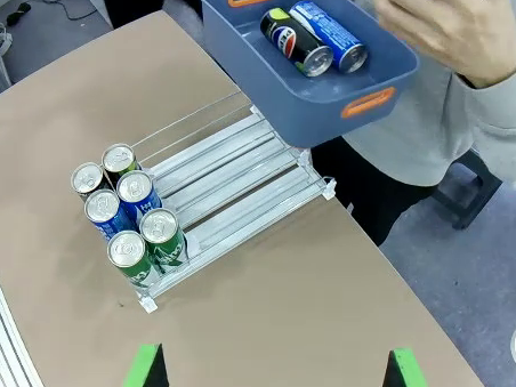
In a swap of the green can seen at (161, 231) and the black can seen at (283, 31), is the black can seen at (283, 31)'s trip across the image toward the left or right? Answer: left
Looking at a transparency of this image from its reverse side, is the green can seen at (161, 231) to the right or left? Answer: right
